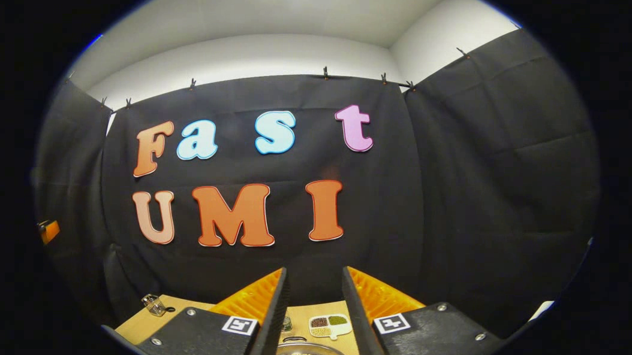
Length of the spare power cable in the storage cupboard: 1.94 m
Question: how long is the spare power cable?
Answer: The spare power cable is 1.94 m long.

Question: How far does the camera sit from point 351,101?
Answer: ~950 mm

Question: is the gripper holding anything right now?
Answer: No, the gripper is open and there's nothing between its fingers.

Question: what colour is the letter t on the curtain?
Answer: The t is pinkish purple.

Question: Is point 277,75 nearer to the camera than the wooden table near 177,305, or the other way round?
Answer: the wooden table near 177,305

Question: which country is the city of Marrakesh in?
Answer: Marrakesh is in Morocco.

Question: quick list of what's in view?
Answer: gripper fingers, square markers, colourful letters, black curtain, clips, table, divided tray, small glass container

